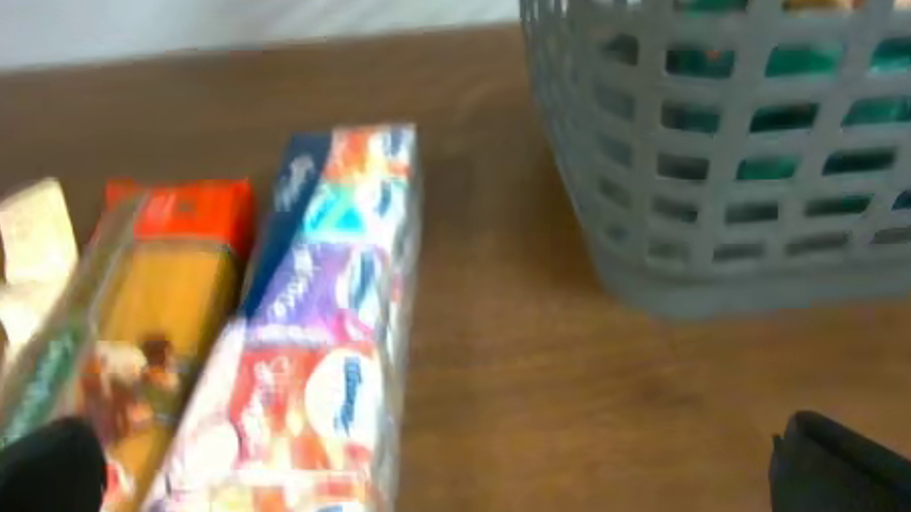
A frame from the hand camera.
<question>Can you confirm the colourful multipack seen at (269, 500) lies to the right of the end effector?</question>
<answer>no</answer>
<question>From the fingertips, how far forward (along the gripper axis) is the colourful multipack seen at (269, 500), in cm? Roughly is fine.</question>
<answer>7 cm</answer>
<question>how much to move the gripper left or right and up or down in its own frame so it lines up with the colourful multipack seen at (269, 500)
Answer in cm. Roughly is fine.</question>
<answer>6 cm to the left, 9 cm down</answer>
